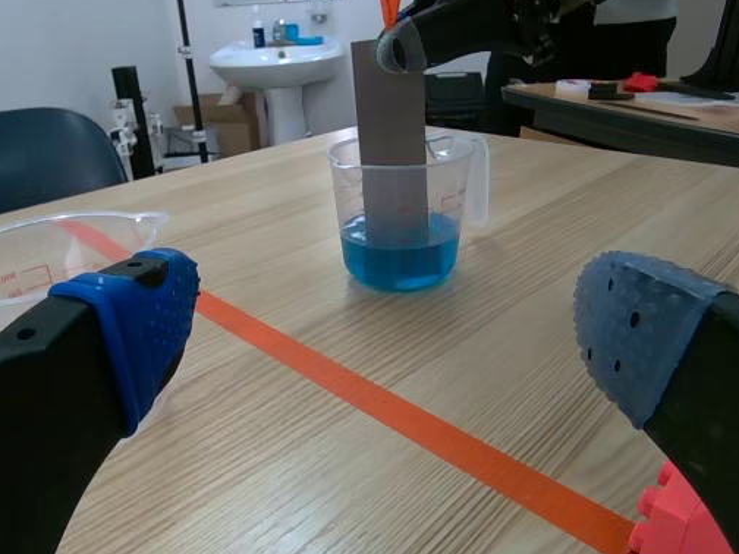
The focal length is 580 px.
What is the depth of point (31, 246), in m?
0.27
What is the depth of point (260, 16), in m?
2.58
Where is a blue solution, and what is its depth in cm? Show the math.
Pixel: (417, 266)
Edges: (344, 255), (456, 250)
Size in the image = √((456 - 344)² + (255 - 250)²) = 112 px
True size ≈ 7.3 cm
Depth = focal length × true size / size in the image = 580 × 7.3 / 112 = 37.8 cm
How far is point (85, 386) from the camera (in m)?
0.09
